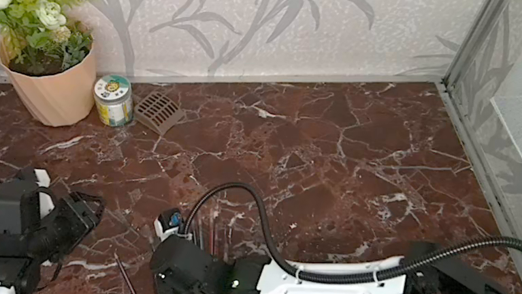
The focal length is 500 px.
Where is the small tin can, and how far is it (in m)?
(113, 93), 1.094 m
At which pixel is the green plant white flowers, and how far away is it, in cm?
(36, 35), 100.1 cm
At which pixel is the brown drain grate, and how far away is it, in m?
(156, 110), 1.147 m
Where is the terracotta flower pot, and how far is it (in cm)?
(58, 99), 104.7 cm
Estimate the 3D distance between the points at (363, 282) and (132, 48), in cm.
83.8
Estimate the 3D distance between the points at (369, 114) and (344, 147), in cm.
12.6
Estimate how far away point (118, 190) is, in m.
1.036
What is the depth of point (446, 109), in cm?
118.7
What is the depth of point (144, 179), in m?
1.056
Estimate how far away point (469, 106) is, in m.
1.222
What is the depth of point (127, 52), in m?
1.213
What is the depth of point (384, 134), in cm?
113.1
